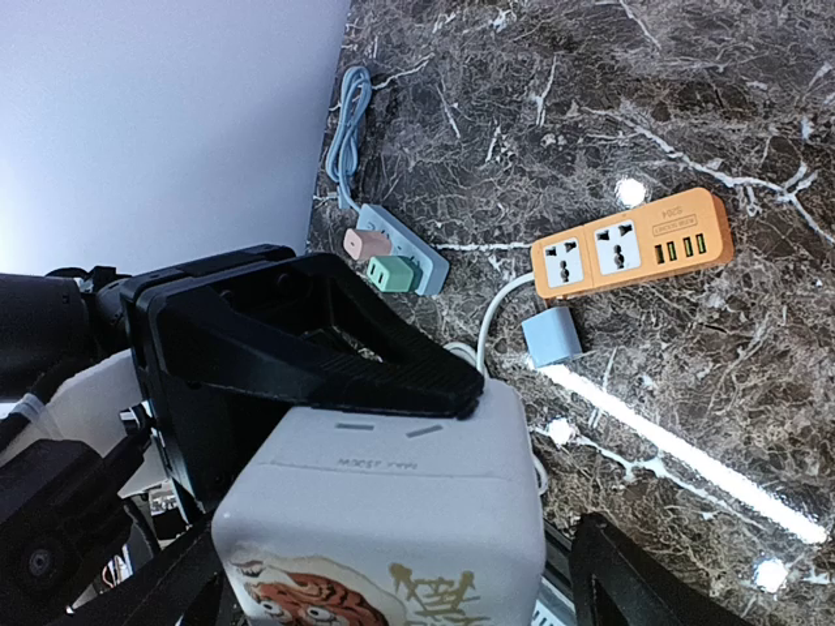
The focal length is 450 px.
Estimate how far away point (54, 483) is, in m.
0.081
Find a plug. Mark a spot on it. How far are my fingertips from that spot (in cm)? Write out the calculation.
Where the fingertips would meet: at (407, 541), depth ≈ 9.4 cm
Plug: at (393, 274), depth ≈ 46.2 cm
Ahead = object depth − fingertip depth = 46.2 − 9.4 = 36.8 cm
Right of the fingertips ≈ -1.3 cm
Down from the fingertips ≈ -9.3 cm
Distance = √(ahead² + right² + down²) = √(36.8² + (-1.3)² + (-9.3)²) = 38.0 cm
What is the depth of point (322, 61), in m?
0.736
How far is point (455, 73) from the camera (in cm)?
46.2
